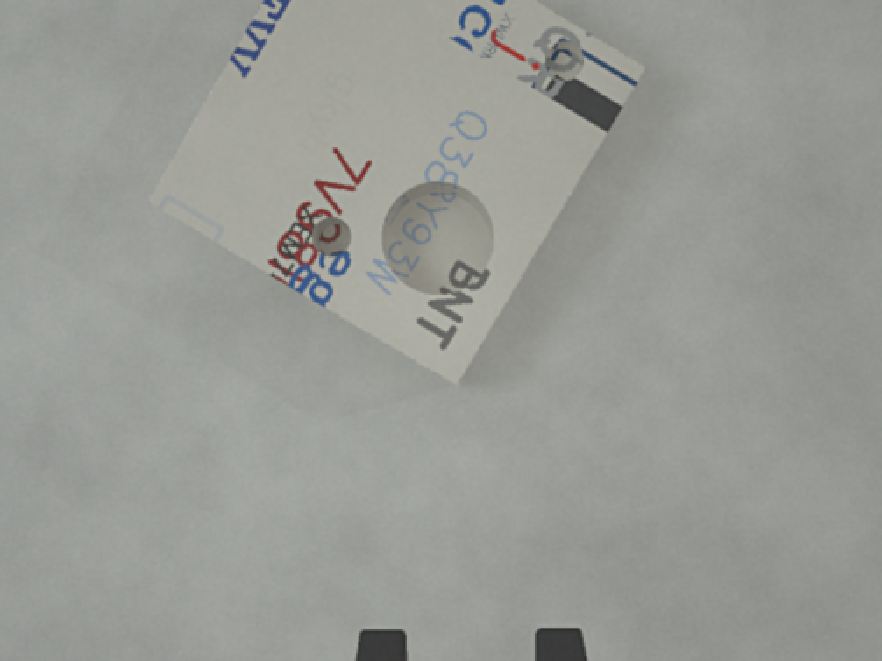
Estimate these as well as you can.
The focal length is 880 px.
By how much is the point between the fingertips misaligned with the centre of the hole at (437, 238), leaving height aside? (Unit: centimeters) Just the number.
8
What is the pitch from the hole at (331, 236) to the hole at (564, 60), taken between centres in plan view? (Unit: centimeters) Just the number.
10
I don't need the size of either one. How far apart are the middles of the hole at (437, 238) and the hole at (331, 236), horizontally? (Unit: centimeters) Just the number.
4
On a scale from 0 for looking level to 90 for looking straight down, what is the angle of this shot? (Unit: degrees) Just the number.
87
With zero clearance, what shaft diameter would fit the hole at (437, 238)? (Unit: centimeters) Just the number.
4
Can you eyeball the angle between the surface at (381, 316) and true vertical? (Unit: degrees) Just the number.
90
